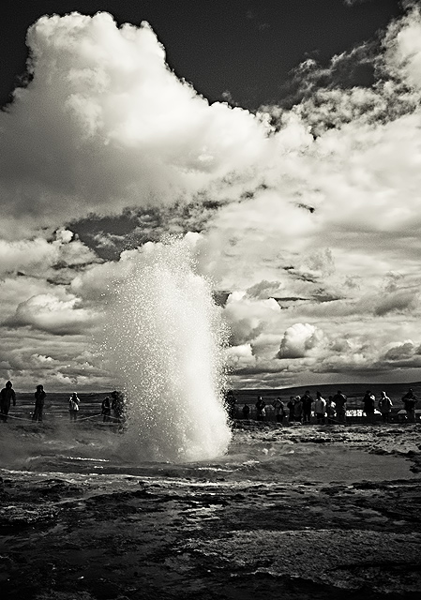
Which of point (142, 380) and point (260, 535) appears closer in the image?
point (260, 535)

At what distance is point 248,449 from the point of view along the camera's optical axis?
16.3 meters

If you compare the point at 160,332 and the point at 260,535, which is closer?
the point at 260,535

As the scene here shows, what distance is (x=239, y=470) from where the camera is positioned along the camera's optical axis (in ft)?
39.2

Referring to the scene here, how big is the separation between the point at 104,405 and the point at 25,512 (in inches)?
827

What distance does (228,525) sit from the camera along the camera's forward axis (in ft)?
21.9

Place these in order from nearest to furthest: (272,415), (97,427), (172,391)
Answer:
(172,391)
(97,427)
(272,415)

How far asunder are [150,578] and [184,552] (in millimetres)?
810

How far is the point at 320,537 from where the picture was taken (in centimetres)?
598

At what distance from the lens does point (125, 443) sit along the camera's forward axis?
1580cm

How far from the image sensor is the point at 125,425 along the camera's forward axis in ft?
55.5

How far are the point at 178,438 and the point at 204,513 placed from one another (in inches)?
312

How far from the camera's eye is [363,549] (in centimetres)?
545

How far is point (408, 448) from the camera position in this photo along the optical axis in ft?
53.8

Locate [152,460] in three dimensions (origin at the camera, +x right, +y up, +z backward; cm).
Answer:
(-158, -436, -1388)

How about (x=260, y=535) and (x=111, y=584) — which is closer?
(x=111, y=584)

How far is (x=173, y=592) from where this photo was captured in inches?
175

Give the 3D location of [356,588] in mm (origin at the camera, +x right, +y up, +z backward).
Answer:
(1268, -2499, -4434)

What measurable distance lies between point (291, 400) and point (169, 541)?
25.9m

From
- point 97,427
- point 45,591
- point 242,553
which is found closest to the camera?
point 45,591

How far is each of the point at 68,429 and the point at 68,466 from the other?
32.8 ft

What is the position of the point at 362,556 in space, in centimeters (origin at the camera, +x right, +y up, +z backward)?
(156, -263, -524)

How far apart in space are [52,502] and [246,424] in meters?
20.4
